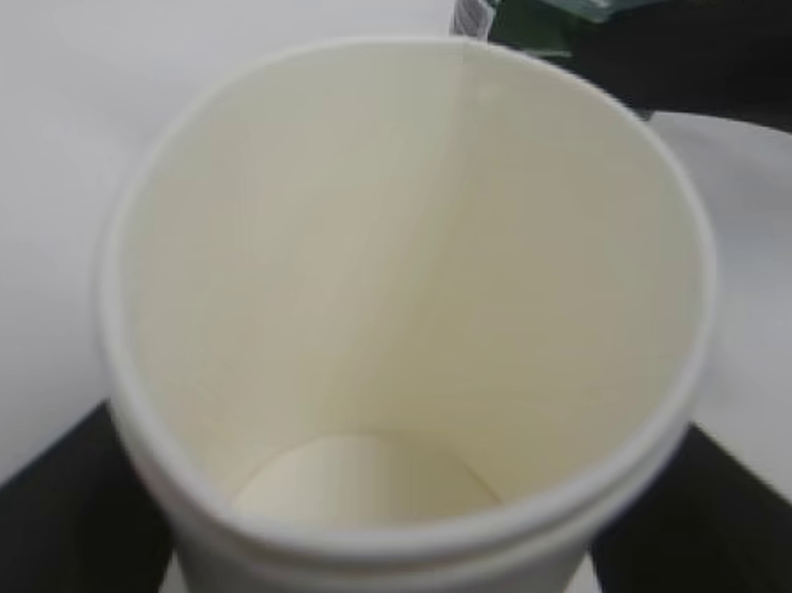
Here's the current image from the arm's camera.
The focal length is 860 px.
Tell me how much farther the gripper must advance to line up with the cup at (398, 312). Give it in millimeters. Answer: Approx. 24 mm.
